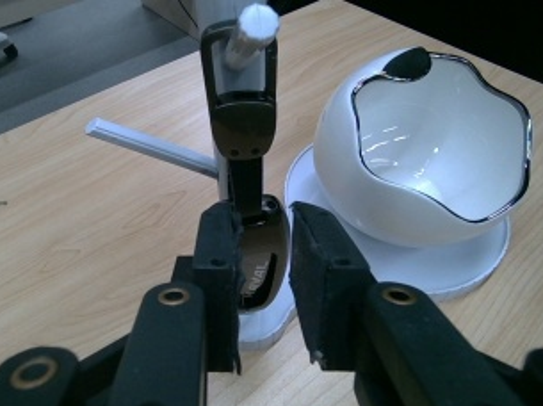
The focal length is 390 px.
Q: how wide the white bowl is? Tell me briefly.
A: The white bowl measures 12.3 centimeters across.
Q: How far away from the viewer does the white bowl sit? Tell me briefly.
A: The range from the camera to the white bowl is 29.7 centimeters.
